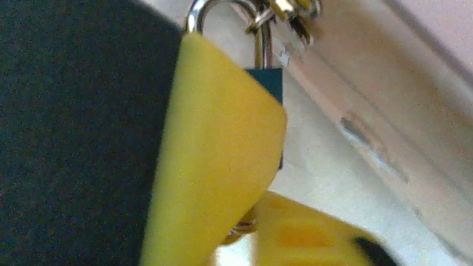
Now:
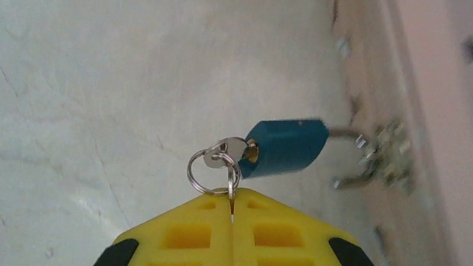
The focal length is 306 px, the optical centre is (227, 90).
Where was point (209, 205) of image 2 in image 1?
on the gripper
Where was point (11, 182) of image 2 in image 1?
out of view
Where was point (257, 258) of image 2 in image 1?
on the gripper
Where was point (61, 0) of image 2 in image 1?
out of view
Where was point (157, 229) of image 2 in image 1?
on the gripper
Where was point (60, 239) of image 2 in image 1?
out of view
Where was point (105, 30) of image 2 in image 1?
out of view
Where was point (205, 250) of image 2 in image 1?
on the gripper
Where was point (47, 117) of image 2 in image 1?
out of view
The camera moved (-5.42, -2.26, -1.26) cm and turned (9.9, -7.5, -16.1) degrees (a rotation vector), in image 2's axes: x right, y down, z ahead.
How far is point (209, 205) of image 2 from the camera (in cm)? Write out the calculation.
In image 1: it moves with the camera, so can't triangulate
Estimated depth ≈ 8.1 cm
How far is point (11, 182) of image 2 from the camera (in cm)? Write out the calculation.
In image 1: out of view, so can't triangulate
Estimated depth ≈ 19.8 cm
